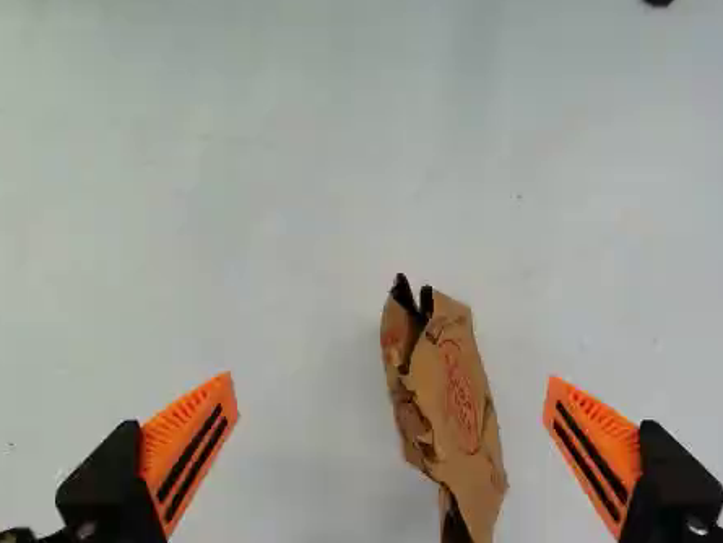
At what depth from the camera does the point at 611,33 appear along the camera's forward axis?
3.060 feet

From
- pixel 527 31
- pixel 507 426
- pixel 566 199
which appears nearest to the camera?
pixel 507 426

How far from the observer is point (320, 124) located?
95.2 cm

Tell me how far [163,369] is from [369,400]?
0.46 m

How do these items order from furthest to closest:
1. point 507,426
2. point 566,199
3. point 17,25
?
point 17,25
point 566,199
point 507,426

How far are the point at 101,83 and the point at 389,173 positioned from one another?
752 mm

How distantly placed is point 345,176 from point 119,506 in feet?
2.81

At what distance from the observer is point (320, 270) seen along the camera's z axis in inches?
34.42

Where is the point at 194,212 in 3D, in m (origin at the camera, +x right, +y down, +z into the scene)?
(-0.386, -0.134, 0.944)

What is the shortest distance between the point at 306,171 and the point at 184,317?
16.89 inches

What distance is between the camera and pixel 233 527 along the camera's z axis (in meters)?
0.76

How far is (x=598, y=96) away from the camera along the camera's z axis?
898 mm

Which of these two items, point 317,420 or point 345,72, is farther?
point 345,72

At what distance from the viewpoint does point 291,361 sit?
837 mm

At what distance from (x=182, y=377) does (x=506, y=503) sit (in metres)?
0.73

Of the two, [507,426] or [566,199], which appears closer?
[507,426]

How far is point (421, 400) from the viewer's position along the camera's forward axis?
491 millimetres

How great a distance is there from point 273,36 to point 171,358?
0.80m

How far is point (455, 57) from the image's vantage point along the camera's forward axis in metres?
0.95

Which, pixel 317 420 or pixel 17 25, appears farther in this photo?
pixel 17 25

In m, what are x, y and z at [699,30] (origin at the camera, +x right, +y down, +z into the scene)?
(0.828, -0.594, 0.919)

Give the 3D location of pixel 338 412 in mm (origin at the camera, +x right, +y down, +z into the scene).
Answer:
(-50, 295, 799)

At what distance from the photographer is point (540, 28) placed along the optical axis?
3.117ft
